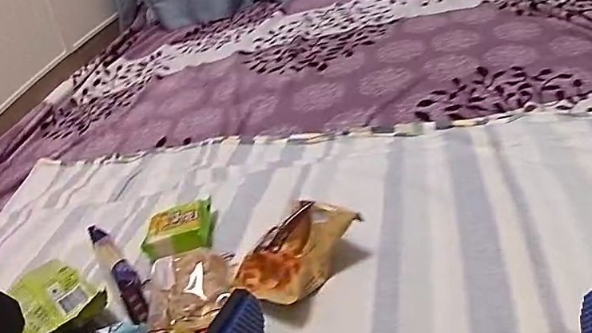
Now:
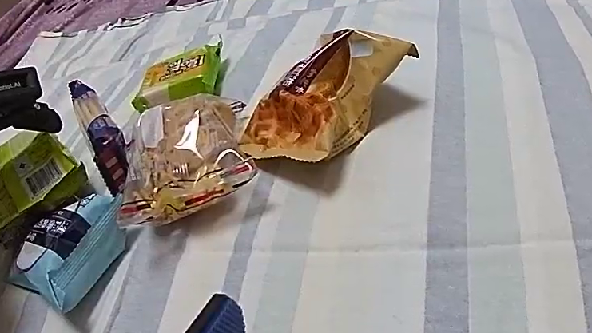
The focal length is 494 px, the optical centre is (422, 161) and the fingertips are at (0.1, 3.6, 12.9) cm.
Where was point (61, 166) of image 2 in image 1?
[87, 292]
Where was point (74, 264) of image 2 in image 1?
out of view
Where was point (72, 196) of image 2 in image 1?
[98, 318]
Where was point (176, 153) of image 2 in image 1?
[185, 295]
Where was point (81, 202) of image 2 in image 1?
[111, 327]
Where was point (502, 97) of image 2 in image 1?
[429, 247]
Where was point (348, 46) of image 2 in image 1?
[310, 215]
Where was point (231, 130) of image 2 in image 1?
[225, 276]
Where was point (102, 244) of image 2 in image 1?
out of view
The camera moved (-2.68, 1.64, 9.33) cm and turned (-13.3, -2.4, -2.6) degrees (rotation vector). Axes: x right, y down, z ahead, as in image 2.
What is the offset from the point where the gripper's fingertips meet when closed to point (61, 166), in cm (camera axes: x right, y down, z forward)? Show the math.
Same point in image 1: (87, 292)
Lens distortion: too large to triangulate
Depth: about 24.8 cm
Right of the camera: about -22.6 cm
Down from the camera: about 0.3 cm
Offset = (right, down, depth) - fingertips = (-22.6, 0.3, 24.8) - (0.1, 3.6, 12.9) = (-22.7, -3.3, 11.9) cm
Is that point where the fingertips would close? no
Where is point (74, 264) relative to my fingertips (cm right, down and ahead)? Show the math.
Same point in image 1: out of view, so can't triangulate
Depth: about 20.4 cm
Right of the camera: about -18.0 cm
Down from the camera: about 5.3 cm
Offset = (right, down, depth) - fingertips = (-18.0, 5.3, 20.4) - (0.1, 3.6, 12.9) = (-18.1, 1.7, 7.5) cm
Is that point where the fingertips would close? no
